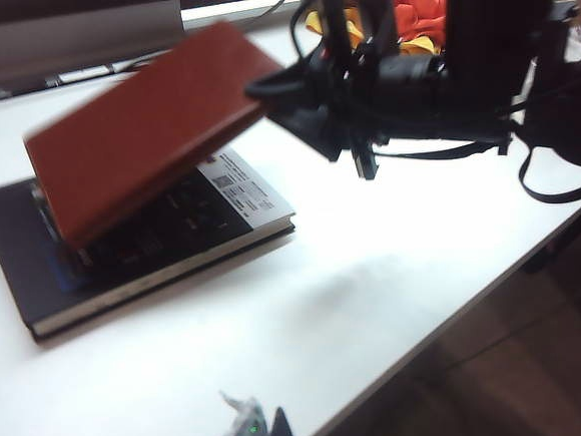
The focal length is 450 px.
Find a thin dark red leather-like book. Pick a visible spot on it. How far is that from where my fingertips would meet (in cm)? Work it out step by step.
Where the fingertips would meet: pixel (265, 424), depth: about 9.5 cm
Thin dark red leather-like book: pixel (113, 154), depth: about 37.5 cm
Ahead = object depth - fingertip depth = 37.5 - 9.5 = 28.0 cm
Right of the fingertips: about -15.2 cm
Down from the fingertips: about -10.9 cm
Total distance = sqrt(ahead^2 + right^2 + down^2) = sqrt(28.0^2 + (-15.2)^2 + (-10.9)^2) = 33.7 cm
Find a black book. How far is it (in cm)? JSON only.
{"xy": [222, 209], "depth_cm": 43.7}
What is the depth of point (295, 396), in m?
0.335
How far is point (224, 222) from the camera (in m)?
0.425
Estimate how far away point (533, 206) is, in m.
0.529
